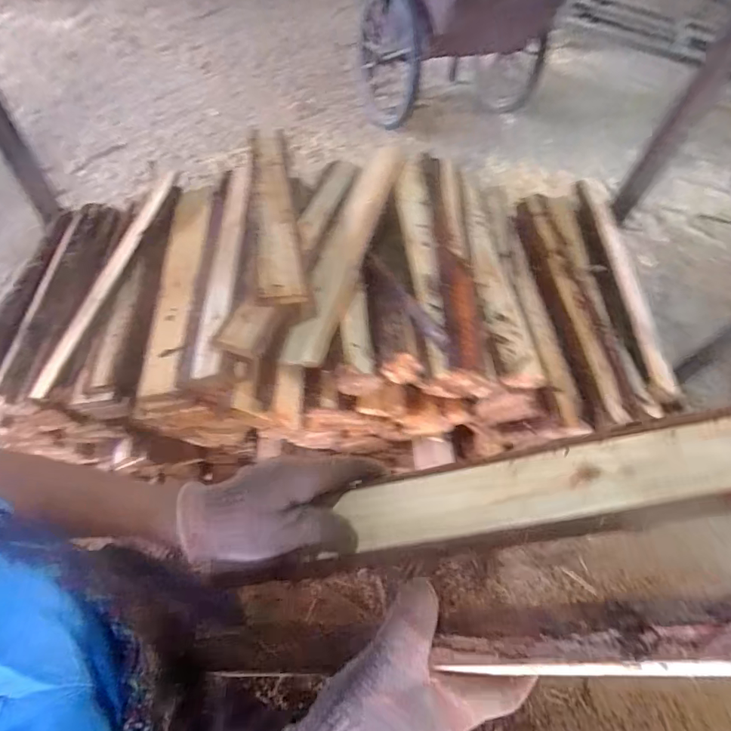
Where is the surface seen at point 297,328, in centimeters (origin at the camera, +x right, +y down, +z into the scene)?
(-9.4, -5.2, 62.8)

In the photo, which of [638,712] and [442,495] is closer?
[442,495]

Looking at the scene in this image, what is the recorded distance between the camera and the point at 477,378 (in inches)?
23.29

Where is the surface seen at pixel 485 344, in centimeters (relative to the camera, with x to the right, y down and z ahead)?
(16.7, -2.9, 64.1)

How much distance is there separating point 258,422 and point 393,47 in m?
2.378

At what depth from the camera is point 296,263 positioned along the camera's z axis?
0.667m

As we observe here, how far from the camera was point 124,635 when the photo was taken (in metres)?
0.260

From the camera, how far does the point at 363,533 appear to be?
1.213 feet

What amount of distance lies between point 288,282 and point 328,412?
19.3cm

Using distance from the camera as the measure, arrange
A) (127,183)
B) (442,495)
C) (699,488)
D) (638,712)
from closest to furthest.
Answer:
(699,488), (442,495), (638,712), (127,183)

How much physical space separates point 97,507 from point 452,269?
1.807 feet

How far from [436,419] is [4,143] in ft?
3.235

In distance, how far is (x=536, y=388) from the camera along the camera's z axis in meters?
0.650

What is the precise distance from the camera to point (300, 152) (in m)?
2.461

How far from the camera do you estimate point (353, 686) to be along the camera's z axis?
27.5cm

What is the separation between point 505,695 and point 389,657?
0.092 m

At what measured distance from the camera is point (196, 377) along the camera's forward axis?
0.584 metres

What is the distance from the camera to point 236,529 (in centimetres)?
35.4

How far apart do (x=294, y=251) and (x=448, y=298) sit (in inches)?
9.36

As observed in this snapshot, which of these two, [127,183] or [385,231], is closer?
[385,231]

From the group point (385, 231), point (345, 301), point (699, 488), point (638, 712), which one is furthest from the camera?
point (638, 712)

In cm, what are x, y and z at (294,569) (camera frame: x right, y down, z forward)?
(-6.2, 17.5, 38.6)
